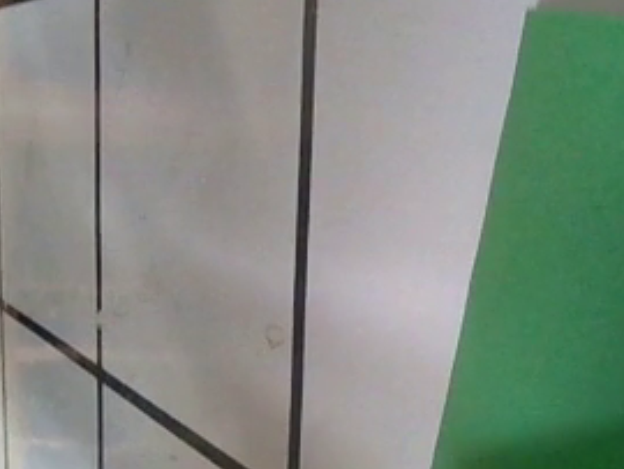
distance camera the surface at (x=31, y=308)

I'd estimate 30.0cm.

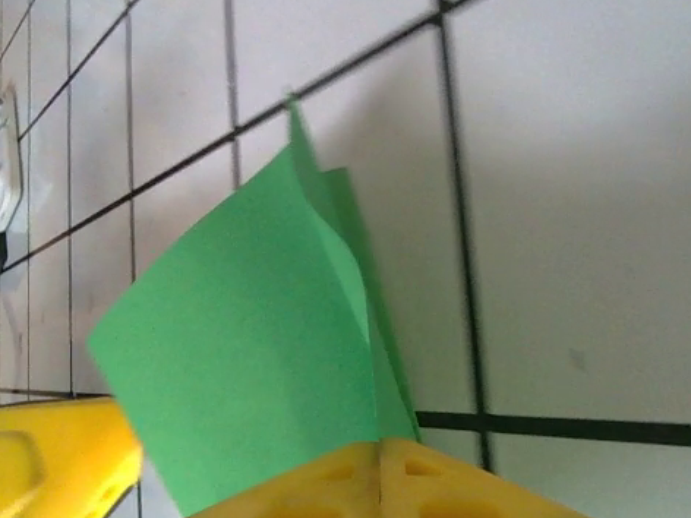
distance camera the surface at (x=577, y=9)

I'd estimate 11.6cm.

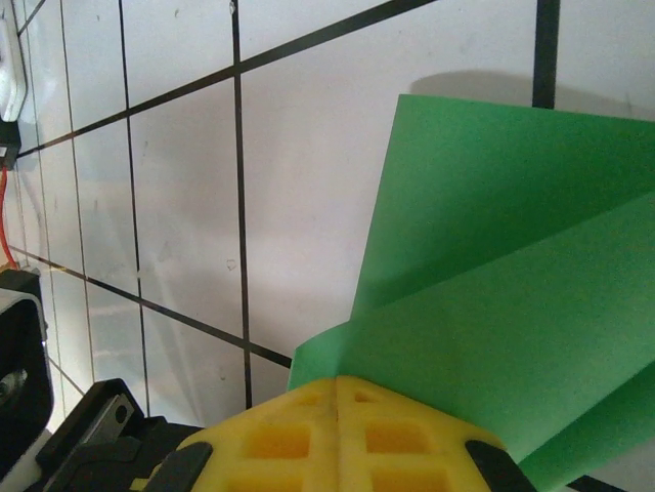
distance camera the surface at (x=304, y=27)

I'd estimate 11.7cm.

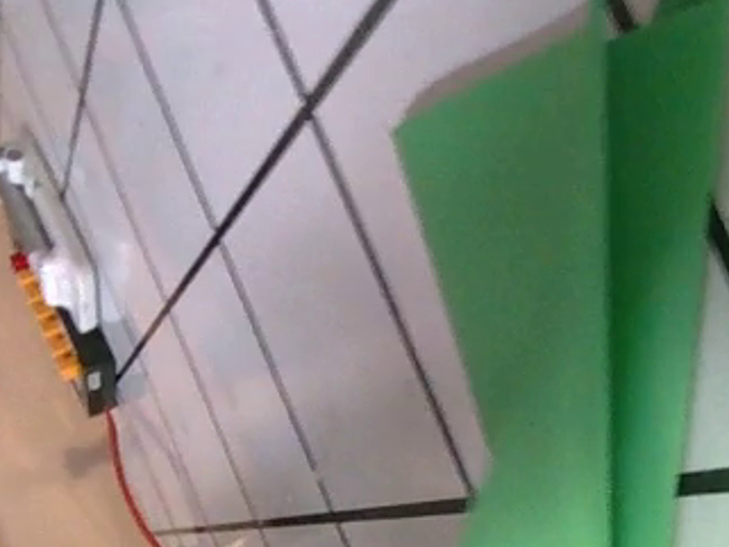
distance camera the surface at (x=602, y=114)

I'd estimate 12.9cm.

